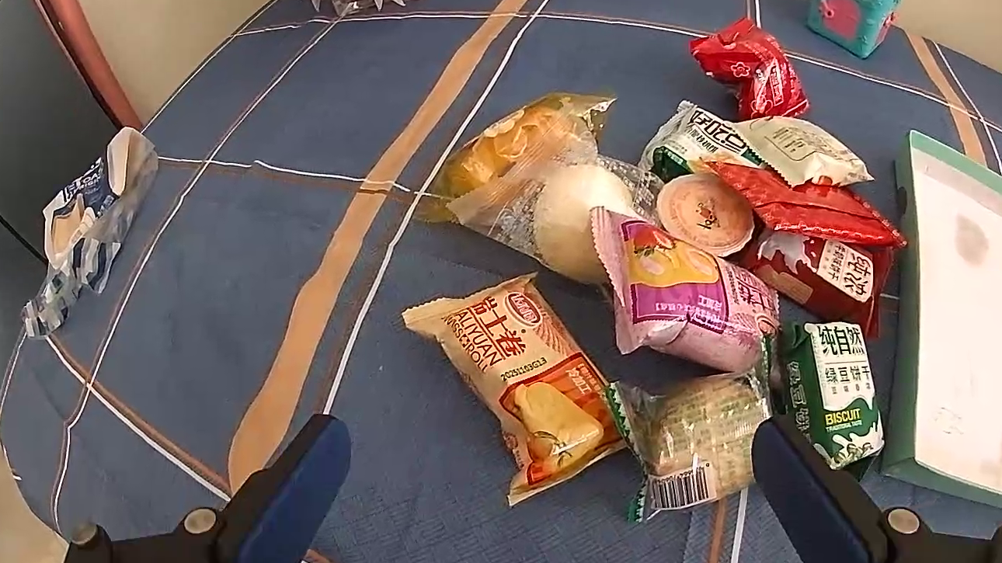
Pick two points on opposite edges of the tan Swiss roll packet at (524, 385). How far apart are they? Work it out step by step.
True size ~ 8.6 cm
Edges: (472, 295), (575, 473)
Apparent size = sqrt((575 - 472)**2 + (473 - 295)**2) = 206 px
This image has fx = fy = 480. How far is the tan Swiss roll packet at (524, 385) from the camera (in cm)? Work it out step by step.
Depth = focal length * true size / apparent size = 480 * 8.6 / 206 = 20.0 cm
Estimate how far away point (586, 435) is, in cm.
17.4
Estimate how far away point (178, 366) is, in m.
0.23
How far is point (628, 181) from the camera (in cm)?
22.2
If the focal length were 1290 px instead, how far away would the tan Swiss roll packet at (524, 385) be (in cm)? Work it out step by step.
Depth = focal length * true size / apparent size = 1290 * 8.6 / 206 = 53.9 cm
